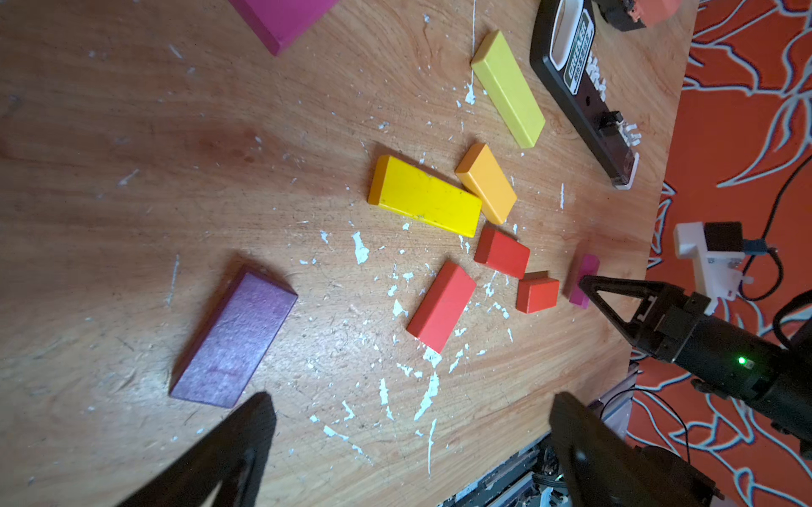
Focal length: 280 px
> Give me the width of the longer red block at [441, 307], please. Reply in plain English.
The longer red block at [441, 307] measures 0.033 m across.
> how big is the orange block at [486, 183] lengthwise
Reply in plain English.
End to end, the orange block at [486, 183] spans about 0.064 m.
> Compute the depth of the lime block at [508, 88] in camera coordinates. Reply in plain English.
Looking through the camera, the lime block at [508, 88] is about 0.223 m away.
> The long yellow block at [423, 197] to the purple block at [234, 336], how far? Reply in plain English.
The long yellow block at [423, 197] and the purple block at [234, 336] are 0.127 m apart.
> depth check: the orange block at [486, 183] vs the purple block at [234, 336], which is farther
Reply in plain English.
Comparing the purple block at [234, 336] and the orange block at [486, 183], the more distant object is the orange block.
